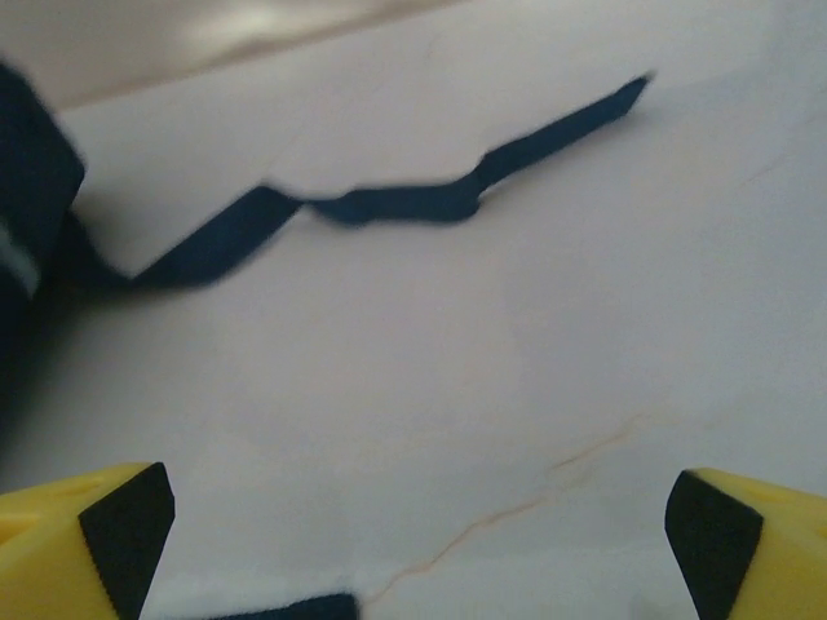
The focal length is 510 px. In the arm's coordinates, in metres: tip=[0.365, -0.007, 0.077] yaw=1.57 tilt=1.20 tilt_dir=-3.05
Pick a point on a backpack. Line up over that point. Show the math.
Backpack: at (44, 242)
Going straight down, the gripper lands at: (468, 576)
Offset right in the image ≈ -0.177 m
Offset up in the image ≈ 0.135 m
Image right, in the arm's axes = (cos(yaw), sin(yaw)) = (cos(1.57), sin(1.57)) = (0.001, 1.000)
Image up, in the arm's axes = (-sin(yaw), cos(yaw)) = (-1.000, 0.001)
Move = offset right * image right + offset up * image up = -0.177 * (0.001, 1.000) + 0.135 * (-1.000, 0.001) = (-0.135, -0.177) m
Goal = tip + move = (0.365, -0.007) + (-0.135, -0.177) = (0.230, -0.184) m
Distance to move = sqrt((-0.135)^2 + (-0.177)^2) = 0.223 m
Lined up before moving (within 0.02 m)? 0.223 >= 0.02, so no
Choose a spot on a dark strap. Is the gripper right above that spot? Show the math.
Dark strap: at (225, 242)
Going straight down, the gripper lands at: (468, 576)
Offset right in the image ≈ -0.102 m
Offset up in the image ≈ 0.144 m
Image right, in the arm's axes = (cos(yaw), sin(yaw)) = (cos(1.57), sin(1.57)) = (0.001, 1.000)
Image up, in the arm's axes = (-sin(yaw), cos(yaw)) = (-1.000, 0.001)
Move = offset right * image right + offset up * image up = -0.102 * (0.001, 1.000) + 0.144 * (-1.000, 0.001) = (-0.144, -0.102) m
Goal = tip + move = (0.365, -0.007) + (-0.144, -0.102) = (0.221, -0.109) m
Distance to move = sqrt((-0.144)^2 + (-0.102)^2) = 0.176 m
Lined up (within 0.02 m)? 0.176 >= 0.02, so no
